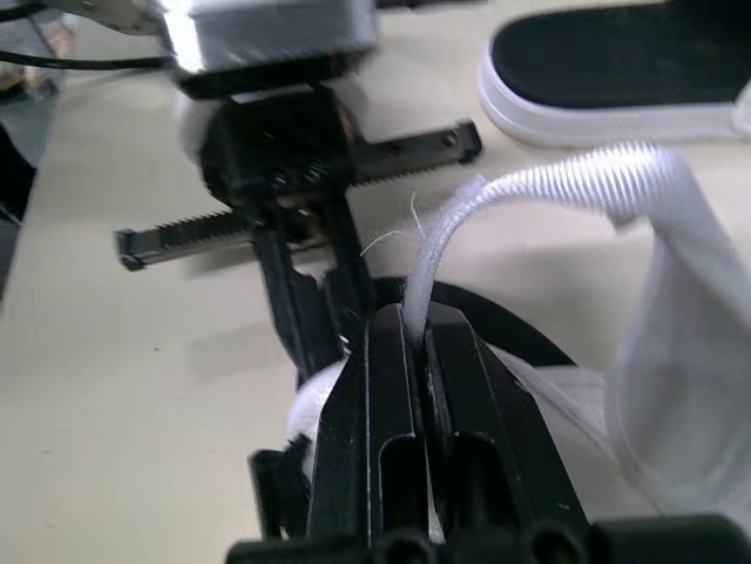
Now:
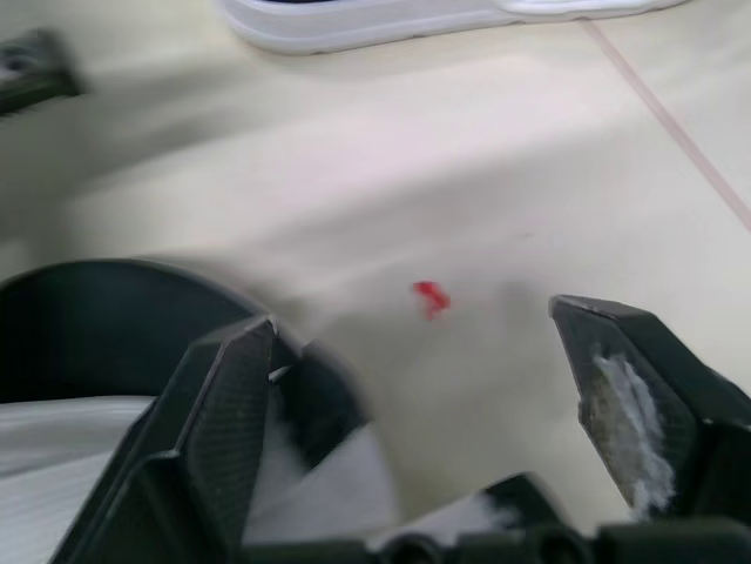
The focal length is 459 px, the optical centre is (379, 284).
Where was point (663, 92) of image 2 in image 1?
out of view
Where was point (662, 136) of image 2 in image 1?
out of view
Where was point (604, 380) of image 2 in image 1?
on the gripper
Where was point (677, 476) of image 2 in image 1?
on the gripper
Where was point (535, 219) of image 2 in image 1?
out of view
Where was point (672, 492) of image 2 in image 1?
on the gripper
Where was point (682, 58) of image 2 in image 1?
out of view
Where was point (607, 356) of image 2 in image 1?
on the gripper
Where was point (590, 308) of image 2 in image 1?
on the gripper
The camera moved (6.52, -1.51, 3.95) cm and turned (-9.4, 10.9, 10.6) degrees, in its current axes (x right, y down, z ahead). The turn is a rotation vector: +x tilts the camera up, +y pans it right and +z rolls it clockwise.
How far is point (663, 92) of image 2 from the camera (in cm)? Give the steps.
Same point in image 1: out of view, so can't triangulate
Depth ≈ 19.3 cm
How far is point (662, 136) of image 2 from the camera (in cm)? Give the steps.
Same point in image 1: out of view, so can't triangulate
Depth ≈ 18.3 cm
